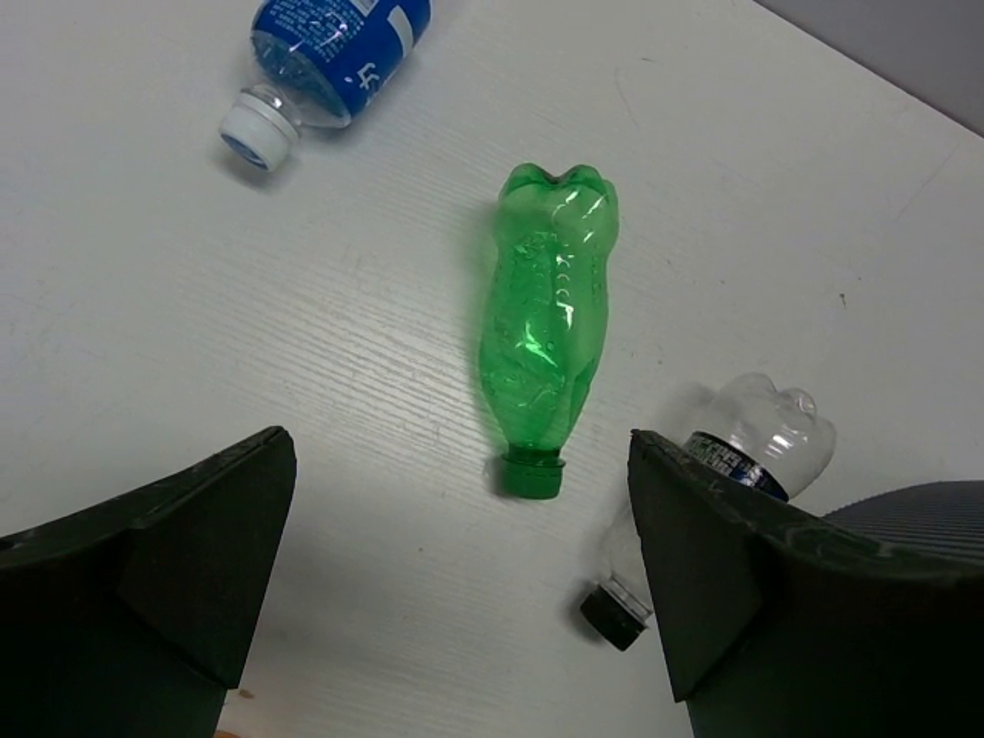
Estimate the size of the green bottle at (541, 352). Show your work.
True span ≈ 15.2 cm
Endpoints: (524, 496), (563, 176)
Span in pixels = √((563 - 524)² + (496 - 176)²) = 322 px
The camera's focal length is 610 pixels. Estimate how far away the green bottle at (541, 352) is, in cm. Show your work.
Depth = focal length × true span / span in pixels = 610 × 15.2 / 322 = 28.8 cm
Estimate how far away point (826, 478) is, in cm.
36.3
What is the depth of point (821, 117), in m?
0.397
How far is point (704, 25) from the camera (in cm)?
38.3
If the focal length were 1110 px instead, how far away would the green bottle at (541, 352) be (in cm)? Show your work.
Depth = focal length × true span / span in pixels = 1110 × 15.2 / 322 = 52.4 cm
